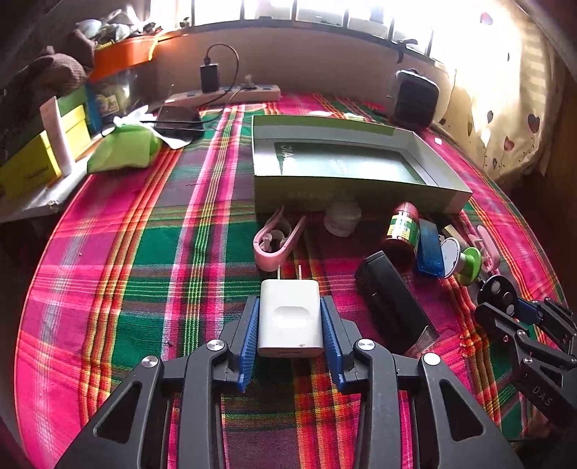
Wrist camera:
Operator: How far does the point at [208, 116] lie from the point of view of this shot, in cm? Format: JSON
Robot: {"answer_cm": 32.8}
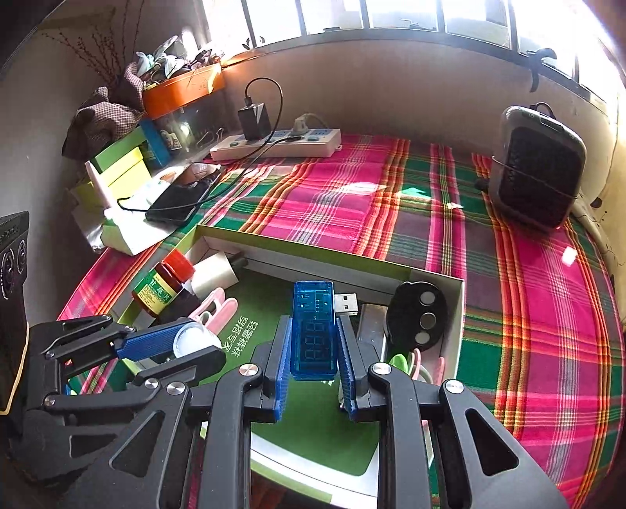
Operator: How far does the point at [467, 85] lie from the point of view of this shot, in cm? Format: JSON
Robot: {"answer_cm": 26.2}
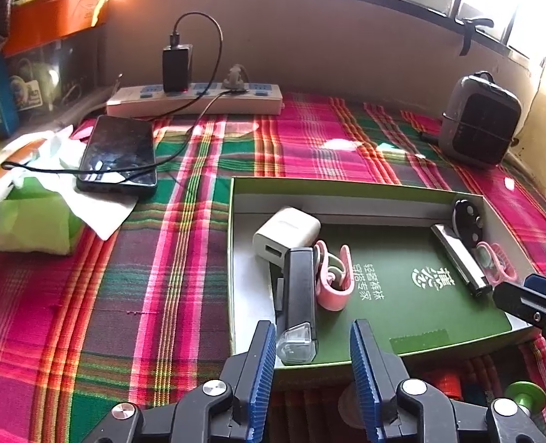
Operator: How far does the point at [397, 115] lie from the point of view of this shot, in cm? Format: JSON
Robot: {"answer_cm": 50.6}
